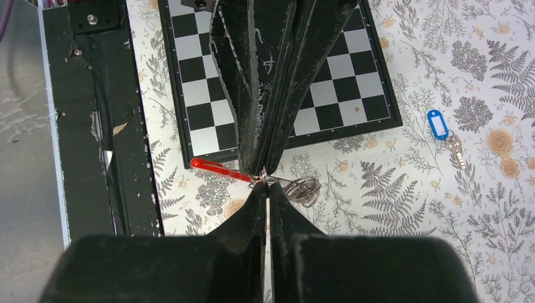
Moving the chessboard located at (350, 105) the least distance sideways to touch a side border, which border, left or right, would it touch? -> Right
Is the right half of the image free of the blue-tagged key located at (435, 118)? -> No
